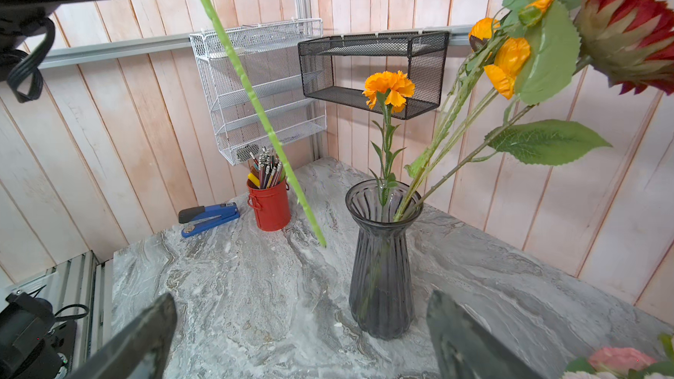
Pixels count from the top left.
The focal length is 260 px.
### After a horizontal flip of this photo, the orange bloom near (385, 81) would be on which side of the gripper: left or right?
left

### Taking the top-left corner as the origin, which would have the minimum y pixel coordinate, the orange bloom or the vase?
the orange bloom

